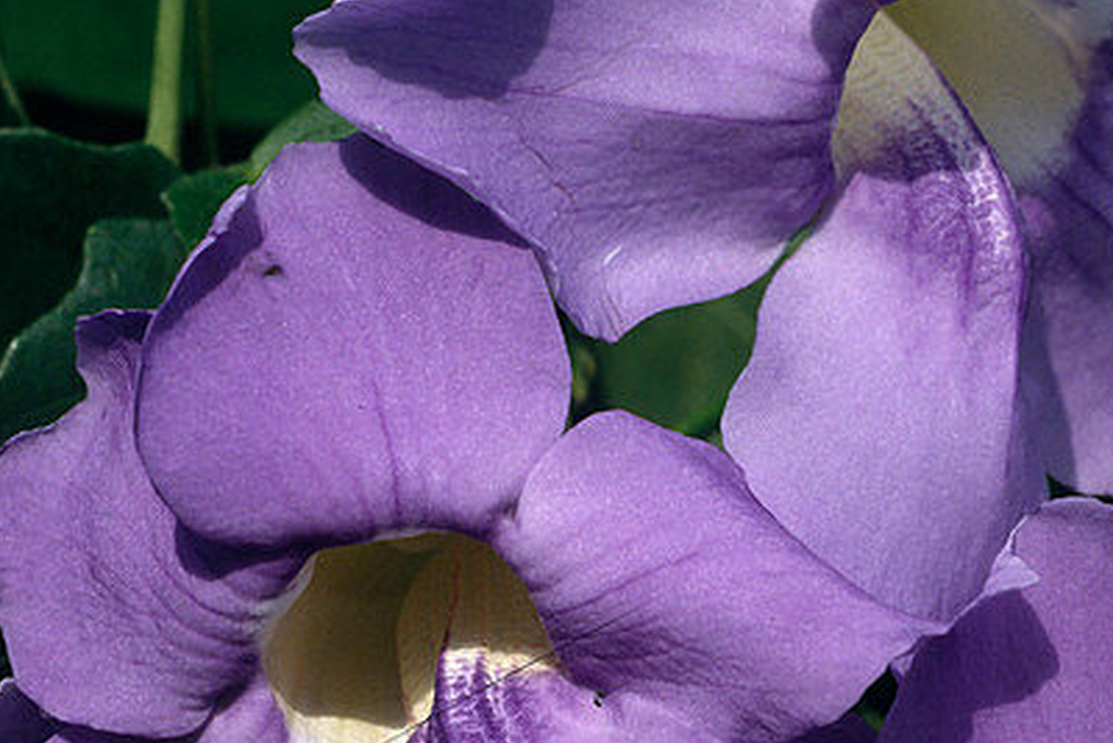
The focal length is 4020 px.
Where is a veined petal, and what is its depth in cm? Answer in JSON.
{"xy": [894, 349], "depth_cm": 29.5}
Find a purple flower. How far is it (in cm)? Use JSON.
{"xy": [925, 87], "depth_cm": 31.1}
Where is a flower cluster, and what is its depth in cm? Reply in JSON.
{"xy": [635, 702], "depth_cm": 28.9}
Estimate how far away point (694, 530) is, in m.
0.284
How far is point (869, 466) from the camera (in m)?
0.289
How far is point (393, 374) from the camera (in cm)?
28.6
